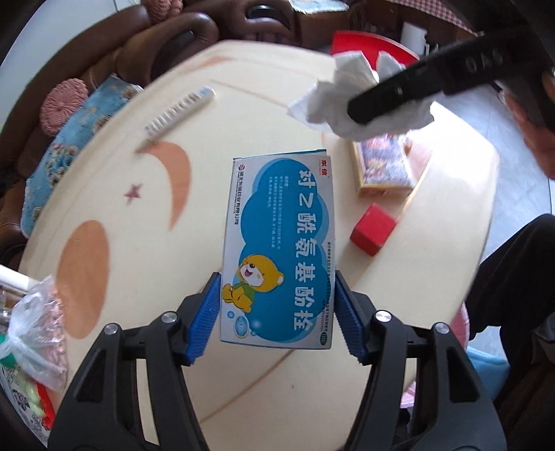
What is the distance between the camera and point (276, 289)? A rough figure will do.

10 centimetres

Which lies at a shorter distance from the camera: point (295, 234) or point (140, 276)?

point (295, 234)

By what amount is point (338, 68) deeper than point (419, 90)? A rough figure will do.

3 centimetres

